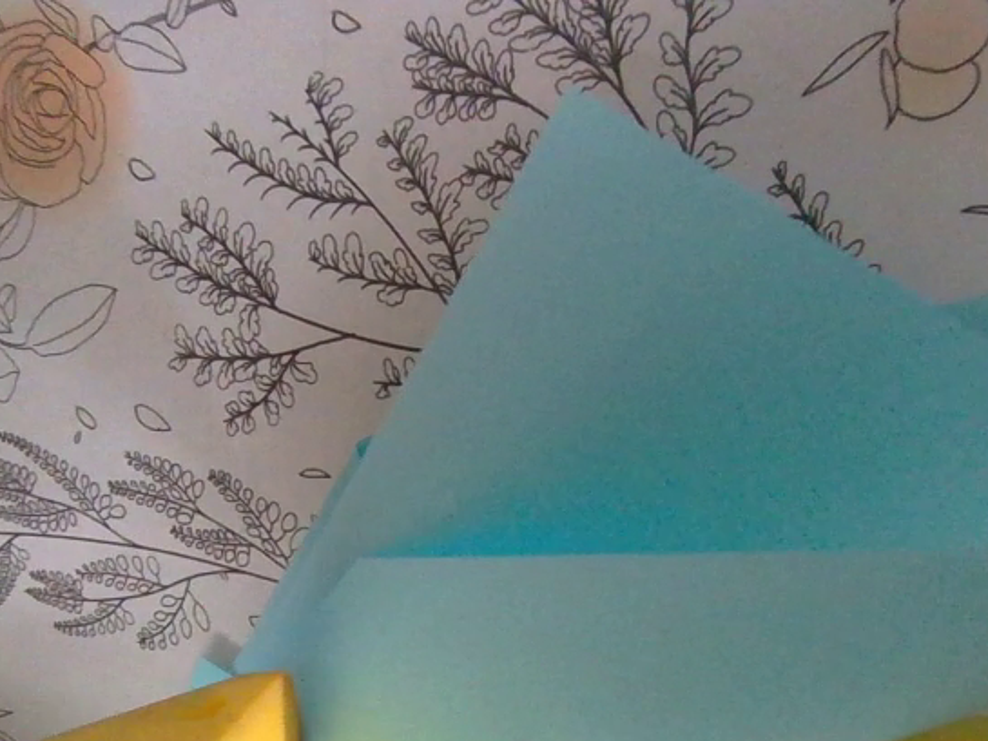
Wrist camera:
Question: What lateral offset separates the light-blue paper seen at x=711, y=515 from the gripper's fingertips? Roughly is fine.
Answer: Right 2 centimetres.

